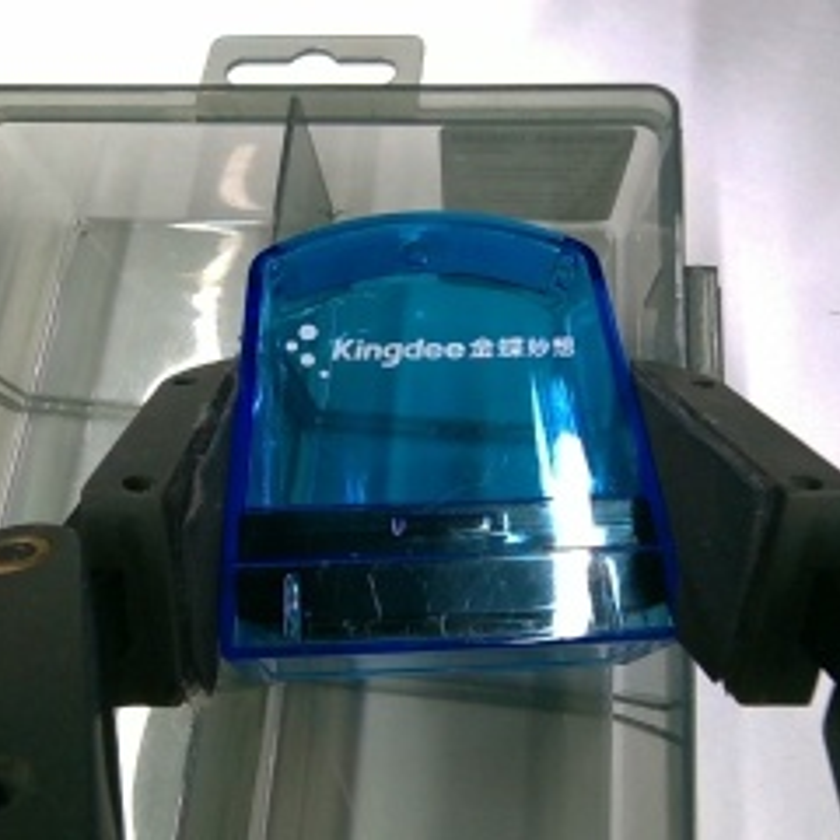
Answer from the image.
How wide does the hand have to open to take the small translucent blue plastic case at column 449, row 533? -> Around 5.1 cm across.
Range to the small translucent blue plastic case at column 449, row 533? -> Roughly 8.8 cm.
